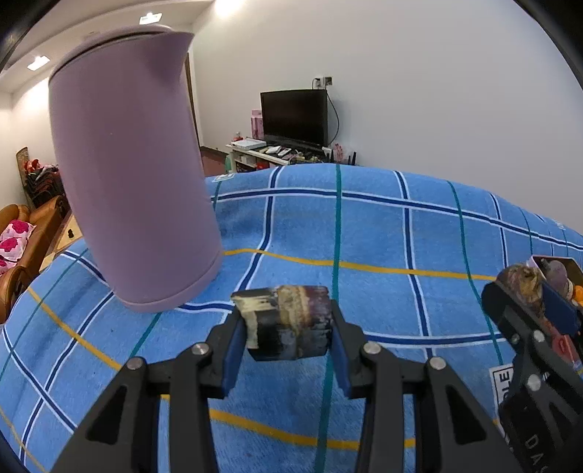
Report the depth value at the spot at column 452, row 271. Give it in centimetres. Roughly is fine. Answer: about 19 cm
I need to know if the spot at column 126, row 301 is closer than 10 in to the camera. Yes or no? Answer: yes
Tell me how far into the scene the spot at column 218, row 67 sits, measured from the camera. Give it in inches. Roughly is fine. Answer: about 94 in
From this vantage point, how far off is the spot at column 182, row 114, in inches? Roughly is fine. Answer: about 5 in
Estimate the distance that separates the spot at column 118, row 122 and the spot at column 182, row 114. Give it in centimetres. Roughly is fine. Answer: about 5 cm
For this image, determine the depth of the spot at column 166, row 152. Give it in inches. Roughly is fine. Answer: about 5 in
